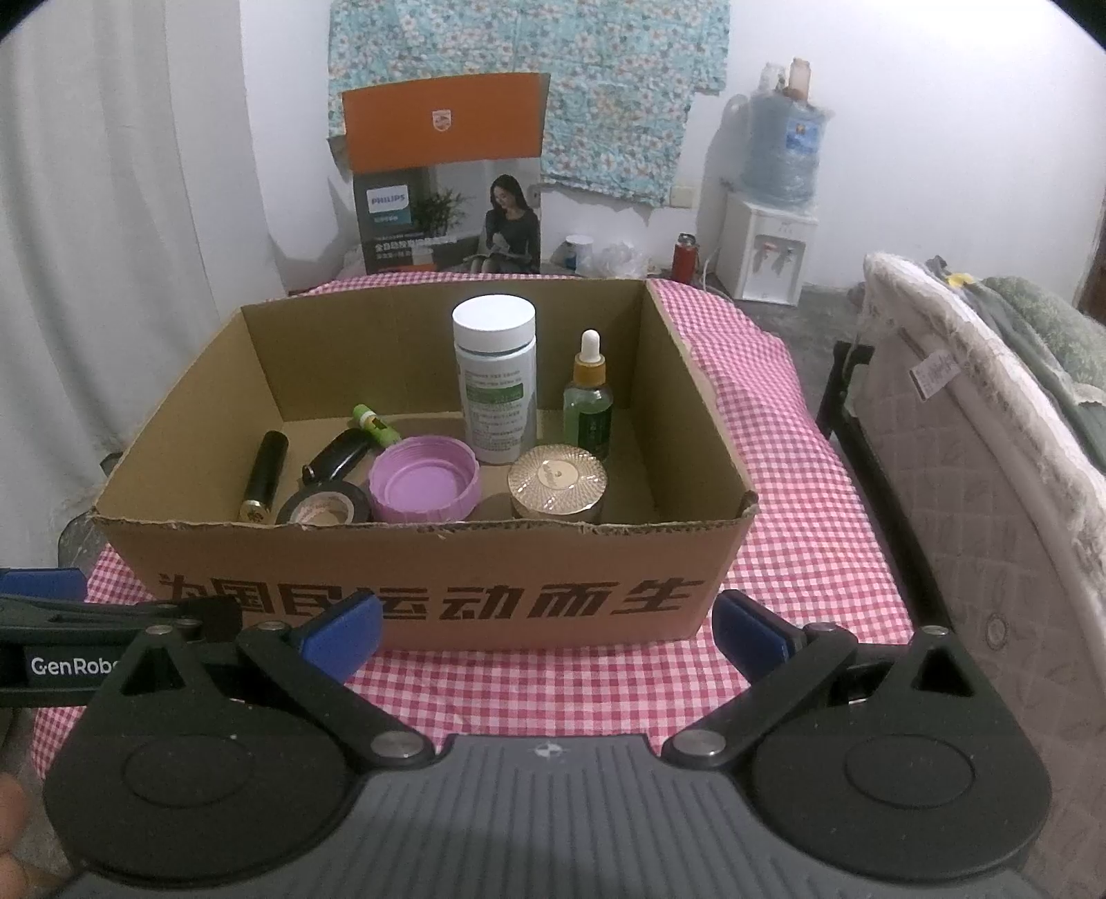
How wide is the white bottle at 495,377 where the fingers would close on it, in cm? 5.0 cm
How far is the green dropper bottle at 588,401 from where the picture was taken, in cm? 33.5 cm.
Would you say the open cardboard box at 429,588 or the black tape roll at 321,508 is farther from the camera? The black tape roll is the farther one.
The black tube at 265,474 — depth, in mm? About 333 mm from the camera.
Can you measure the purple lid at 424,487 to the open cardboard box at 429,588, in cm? I get 13.3 cm.
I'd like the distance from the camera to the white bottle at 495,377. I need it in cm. 32.0 cm.
